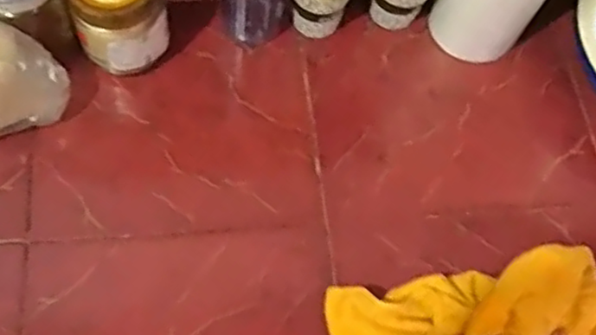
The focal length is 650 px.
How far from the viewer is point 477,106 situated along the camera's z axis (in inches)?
29.35

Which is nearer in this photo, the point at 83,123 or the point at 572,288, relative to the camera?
the point at 572,288

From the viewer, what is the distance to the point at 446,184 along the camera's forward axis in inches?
27.53

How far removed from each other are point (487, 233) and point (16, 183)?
48.3 centimetres

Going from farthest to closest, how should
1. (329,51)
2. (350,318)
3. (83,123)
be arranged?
(329,51)
(83,123)
(350,318)

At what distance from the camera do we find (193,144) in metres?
0.693

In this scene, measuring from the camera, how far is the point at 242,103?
2.330 feet

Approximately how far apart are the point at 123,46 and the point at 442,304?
397mm

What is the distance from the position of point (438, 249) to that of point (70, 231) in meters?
0.367

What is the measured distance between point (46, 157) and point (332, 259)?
315mm

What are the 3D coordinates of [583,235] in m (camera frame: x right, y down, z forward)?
(0.284, 0.068, 0.693)

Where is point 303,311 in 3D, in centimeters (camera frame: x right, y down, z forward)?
(0.4, 13.5, 62.7)

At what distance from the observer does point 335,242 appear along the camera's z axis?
66.7cm

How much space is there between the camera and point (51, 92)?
642 millimetres

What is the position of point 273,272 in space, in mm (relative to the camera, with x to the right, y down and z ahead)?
(-25, 102, 648)

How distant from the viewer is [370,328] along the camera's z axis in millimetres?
606

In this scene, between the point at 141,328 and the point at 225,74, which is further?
the point at 225,74

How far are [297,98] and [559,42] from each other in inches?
12.37

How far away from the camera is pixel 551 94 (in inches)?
30.08

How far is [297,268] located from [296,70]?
225mm

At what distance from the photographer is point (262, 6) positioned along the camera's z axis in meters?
0.693

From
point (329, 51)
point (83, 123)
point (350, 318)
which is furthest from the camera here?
point (329, 51)

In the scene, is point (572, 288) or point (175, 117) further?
point (175, 117)
